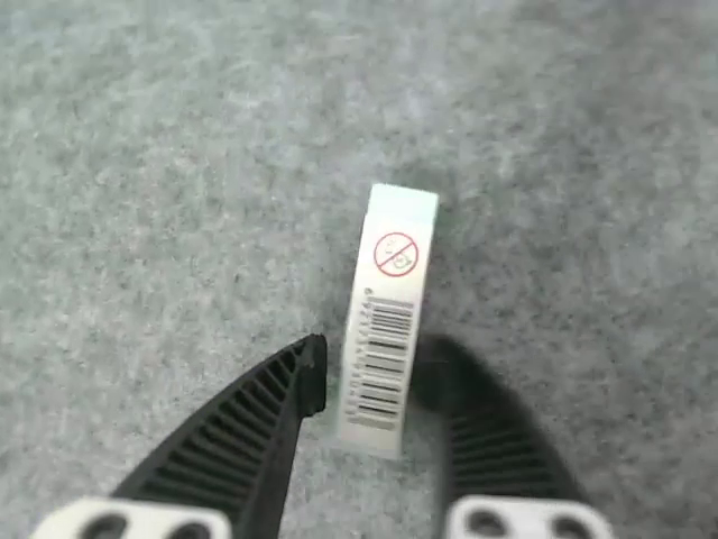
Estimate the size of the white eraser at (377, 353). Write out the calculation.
True size ≈ 5.8 cm
Edges: (363, 452), (403, 187)
Size in the image = √((403 - 363)² + (452 - 187)²) = 268 px
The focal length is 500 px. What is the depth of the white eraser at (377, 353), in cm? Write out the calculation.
Depth = focal length · true size / size in the image = 500 · 5.8 / 268 = 10.8 cm
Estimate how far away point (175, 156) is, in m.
0.14
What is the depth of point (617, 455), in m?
0.11
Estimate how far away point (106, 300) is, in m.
0.14
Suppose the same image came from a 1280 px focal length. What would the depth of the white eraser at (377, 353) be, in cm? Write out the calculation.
Depth = focal length · true size / size in the image = 1280 · 5.8 / 268 = 27.7 cm
